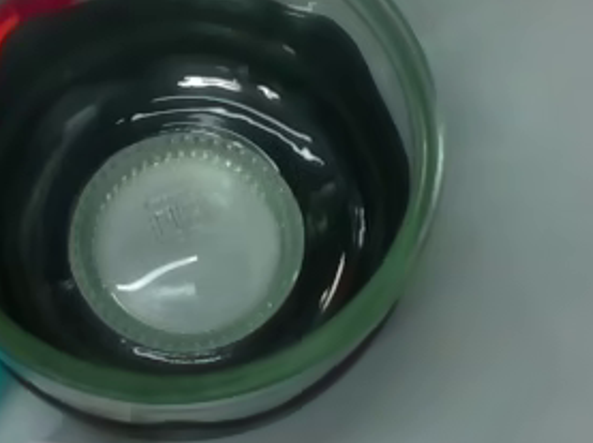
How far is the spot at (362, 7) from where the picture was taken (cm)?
19.7 centimetres
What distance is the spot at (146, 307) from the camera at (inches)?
8.4 inches
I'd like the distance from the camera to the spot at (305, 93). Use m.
0.210 metres
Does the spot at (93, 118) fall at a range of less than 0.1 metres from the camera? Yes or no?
No
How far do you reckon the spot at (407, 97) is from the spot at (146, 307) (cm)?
5.6 centimetres
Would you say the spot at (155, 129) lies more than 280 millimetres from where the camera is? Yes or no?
No
